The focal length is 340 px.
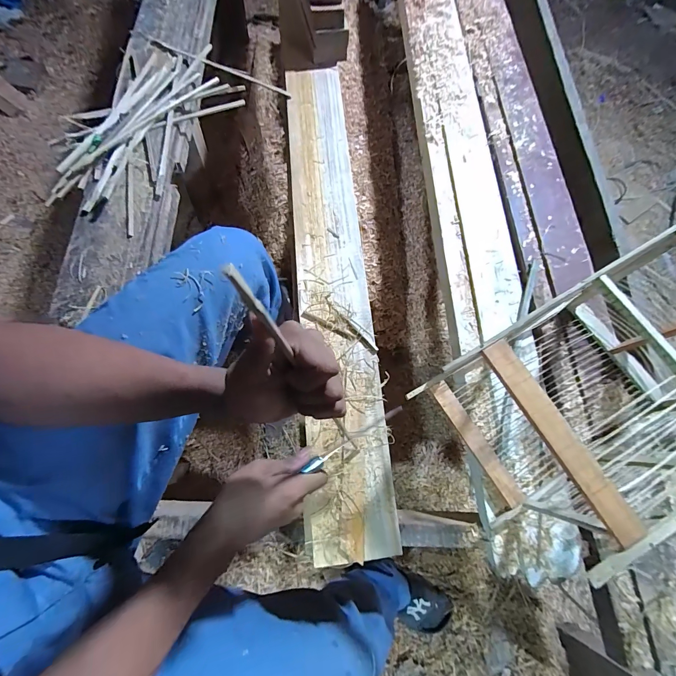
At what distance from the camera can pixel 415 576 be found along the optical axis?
0.899 m

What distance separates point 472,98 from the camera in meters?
0.796

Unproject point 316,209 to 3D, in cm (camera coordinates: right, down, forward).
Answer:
(-3.8, -23.0, 60.8)

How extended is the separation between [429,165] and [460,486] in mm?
810

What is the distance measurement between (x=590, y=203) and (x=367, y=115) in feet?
2.214

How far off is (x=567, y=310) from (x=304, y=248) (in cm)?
45.9

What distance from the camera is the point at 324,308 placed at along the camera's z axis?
0.540 m

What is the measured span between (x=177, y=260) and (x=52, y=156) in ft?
4.117

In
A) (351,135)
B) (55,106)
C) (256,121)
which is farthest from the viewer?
(55,106)

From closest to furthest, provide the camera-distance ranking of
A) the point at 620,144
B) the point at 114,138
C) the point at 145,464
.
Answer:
the point at 145,464 < the point at 114,138 < the point at 620,144

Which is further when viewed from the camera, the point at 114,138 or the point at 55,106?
the point at 55,106

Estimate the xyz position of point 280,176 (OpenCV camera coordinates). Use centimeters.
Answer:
(-17.8, -49.8, 105.1)

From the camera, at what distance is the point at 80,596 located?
33.0 centimetres

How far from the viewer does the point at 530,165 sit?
71.6 centimetres

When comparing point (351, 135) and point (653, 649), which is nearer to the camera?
point (653, 649)

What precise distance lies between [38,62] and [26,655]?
191.9 centimetres

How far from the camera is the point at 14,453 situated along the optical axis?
32.2cm

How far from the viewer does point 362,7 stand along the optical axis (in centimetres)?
129.1

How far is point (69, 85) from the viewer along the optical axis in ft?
4.406

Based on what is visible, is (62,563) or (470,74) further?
(470,74)

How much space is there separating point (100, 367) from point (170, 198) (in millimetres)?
476

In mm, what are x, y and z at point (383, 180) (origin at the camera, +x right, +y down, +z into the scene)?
(130, -452, 981)

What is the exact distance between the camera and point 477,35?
0.877m
